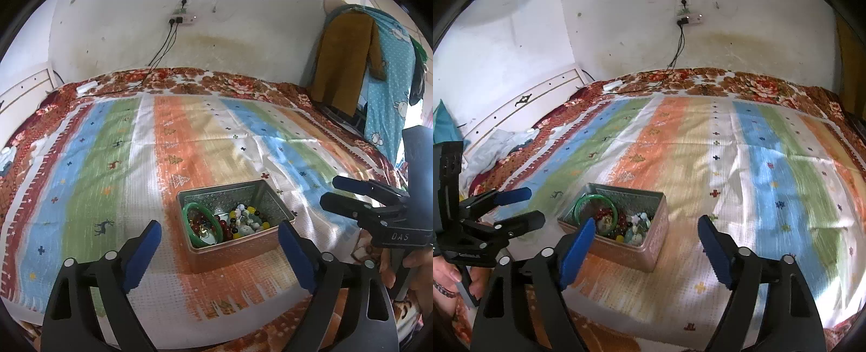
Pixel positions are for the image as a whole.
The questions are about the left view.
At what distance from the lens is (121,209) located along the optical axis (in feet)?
0.779

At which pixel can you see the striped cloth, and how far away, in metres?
(108, 167), 0.303 metres

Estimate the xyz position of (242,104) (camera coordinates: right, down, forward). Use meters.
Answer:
(0.116, -0.377, 0.780)

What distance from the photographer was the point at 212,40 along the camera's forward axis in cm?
83.2

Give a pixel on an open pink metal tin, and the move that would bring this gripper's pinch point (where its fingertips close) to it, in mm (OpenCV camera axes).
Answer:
(234, 250), offset (18, 48, 48)

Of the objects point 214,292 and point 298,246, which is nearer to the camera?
point 298,246

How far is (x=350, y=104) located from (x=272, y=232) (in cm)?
122.0

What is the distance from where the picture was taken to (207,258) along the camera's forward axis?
16.8cm

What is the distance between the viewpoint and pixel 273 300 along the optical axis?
0.546 ft

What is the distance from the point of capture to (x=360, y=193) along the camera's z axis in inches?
6.46

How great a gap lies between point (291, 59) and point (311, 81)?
26.8cm

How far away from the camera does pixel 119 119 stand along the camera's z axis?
0.471 m

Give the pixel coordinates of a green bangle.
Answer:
(189,216)

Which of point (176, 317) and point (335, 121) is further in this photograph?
point (335, 121)

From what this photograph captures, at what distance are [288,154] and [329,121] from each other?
83.4 centimetres

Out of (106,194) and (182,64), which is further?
(182,64)

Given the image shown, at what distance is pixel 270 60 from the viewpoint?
1028mm

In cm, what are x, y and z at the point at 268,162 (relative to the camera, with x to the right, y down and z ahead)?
(13.0, -4.1, 42.5)

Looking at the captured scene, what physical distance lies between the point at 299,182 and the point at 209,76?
35.62 inches

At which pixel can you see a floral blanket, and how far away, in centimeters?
(189, 81), 87.5 centimeters

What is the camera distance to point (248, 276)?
19.7cm
